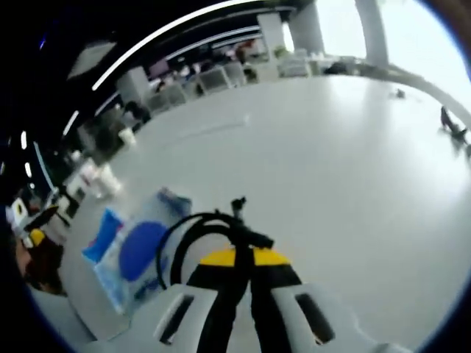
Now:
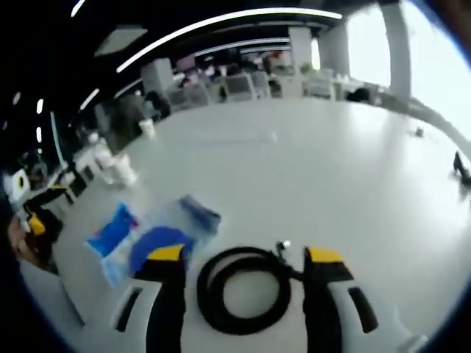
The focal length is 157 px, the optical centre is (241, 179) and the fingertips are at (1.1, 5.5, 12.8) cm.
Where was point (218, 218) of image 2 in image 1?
[189, 203]
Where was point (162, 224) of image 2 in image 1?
[143, 220]
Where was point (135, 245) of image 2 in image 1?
[123, 246]
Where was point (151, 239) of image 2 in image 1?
[137, 236]
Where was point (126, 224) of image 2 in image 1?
[113, 228]
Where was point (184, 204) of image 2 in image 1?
[162, 198]
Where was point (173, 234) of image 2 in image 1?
[154, 226]
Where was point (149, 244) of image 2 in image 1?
[135, 242]
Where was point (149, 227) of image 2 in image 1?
[133, 226]
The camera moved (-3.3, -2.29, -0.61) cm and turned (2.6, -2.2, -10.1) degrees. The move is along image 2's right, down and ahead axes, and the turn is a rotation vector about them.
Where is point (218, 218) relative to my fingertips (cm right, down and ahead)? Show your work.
Match in image 1: (189, 203)
Lens distortion: too large to triangulate
Depth by eye: about 20.2 cm
Right of the camera: about -3.1 cm
Down from the camera: about 5.3 cm
From the fingertips = (right, down, depth) - fingertips = (-3.1, 5.3, 20.2) - (1.1, 5.5, 12.8) = (-4.2, -0.2, 7.4) cm
Would closing now pinch that exact spot? no
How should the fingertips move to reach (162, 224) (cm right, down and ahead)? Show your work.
Match in image 1: (143, 220)
Lens distortion: too large to triangulate
Depth by eye: about 22.5 cm
Right of the camera: about -13.0 cm
Down from the camera: about 7.5 cm
From the fingertips = (right, down, depth) - fingertips = (-13.0, 7.5, 22.5) - (1.1, 5.5, 12.8) = (-14.1, 2.0, 9.7) cm
Would closing now pinch that exact spot? no
